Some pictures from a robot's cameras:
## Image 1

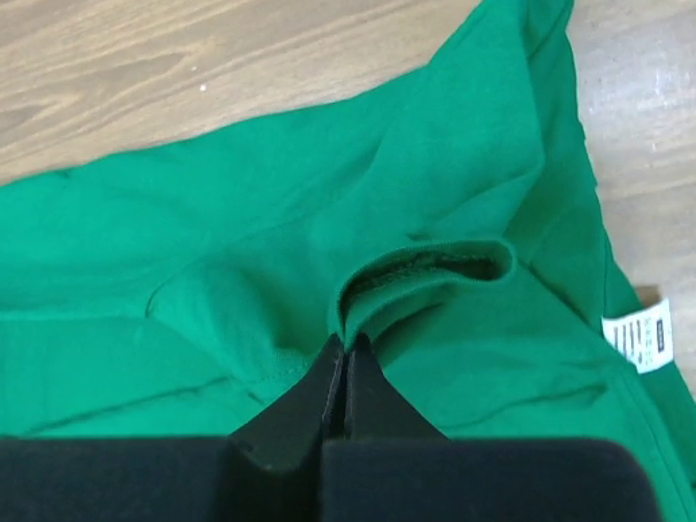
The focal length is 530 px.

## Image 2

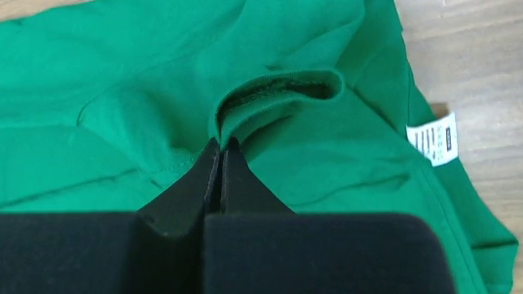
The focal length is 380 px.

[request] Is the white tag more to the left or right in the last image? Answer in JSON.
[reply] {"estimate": "right"}
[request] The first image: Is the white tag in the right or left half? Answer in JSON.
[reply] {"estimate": "right"}
